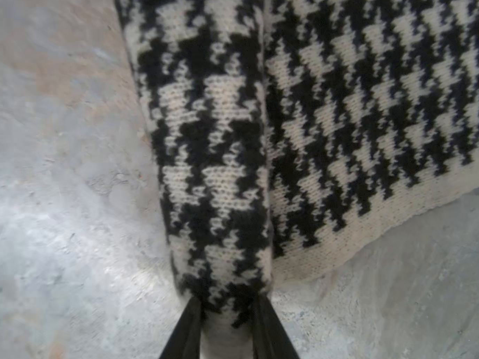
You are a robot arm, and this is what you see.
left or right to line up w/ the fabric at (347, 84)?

right

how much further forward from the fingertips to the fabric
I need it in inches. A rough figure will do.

3

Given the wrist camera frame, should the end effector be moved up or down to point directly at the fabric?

up

